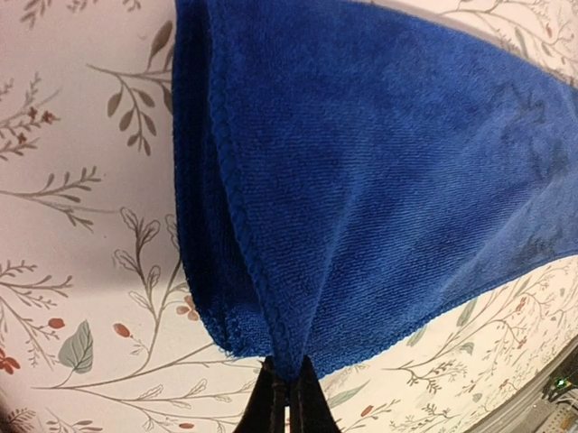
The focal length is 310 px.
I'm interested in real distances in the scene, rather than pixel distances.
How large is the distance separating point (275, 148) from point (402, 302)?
0.295 feet

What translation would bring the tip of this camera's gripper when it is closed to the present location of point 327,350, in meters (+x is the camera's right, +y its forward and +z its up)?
(0.017, 0.027, -0.007)

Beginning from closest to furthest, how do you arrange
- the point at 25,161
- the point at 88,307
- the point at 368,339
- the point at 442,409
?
the point at 25,161 → the point at 88,307 → the point at 368,339 → the point at 442,409

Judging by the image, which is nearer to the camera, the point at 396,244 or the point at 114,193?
the point at 114,193

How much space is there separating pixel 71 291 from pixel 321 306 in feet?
0.332

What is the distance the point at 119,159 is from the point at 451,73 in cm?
14.2

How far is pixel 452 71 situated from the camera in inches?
4.60

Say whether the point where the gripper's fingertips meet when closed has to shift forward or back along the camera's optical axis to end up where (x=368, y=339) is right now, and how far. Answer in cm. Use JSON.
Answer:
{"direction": "forward", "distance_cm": 3.5}

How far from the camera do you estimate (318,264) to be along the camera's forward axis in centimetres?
11.0

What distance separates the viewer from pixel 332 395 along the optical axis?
157mm

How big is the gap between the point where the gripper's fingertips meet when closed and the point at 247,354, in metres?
0.032

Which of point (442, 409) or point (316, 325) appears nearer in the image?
point (316, 325)

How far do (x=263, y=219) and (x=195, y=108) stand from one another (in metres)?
0.043

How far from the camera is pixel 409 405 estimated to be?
0.190 m

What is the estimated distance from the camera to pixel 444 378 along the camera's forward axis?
0.194 meters

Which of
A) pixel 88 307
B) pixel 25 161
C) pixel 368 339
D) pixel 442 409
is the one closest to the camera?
pixel 25 161

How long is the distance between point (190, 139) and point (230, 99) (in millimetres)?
19

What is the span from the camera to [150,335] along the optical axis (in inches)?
4.53

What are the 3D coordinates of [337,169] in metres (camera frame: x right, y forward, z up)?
(0.018, 0.108, 0.015)

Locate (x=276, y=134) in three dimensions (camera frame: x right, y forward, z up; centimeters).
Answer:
(-0.3, 9.8, 2.5)

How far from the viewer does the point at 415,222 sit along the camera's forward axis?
0.127m

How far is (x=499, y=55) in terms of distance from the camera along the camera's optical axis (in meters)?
0.129

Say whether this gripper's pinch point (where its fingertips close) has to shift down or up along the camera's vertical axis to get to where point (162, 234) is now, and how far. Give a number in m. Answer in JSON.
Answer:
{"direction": "up", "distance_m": 0.044}

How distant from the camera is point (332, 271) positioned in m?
0.116

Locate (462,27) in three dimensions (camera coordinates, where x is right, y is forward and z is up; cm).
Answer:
(9.2, 12.2, 9.6)

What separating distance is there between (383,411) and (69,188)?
22.8 cm

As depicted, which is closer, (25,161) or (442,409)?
(25,161)
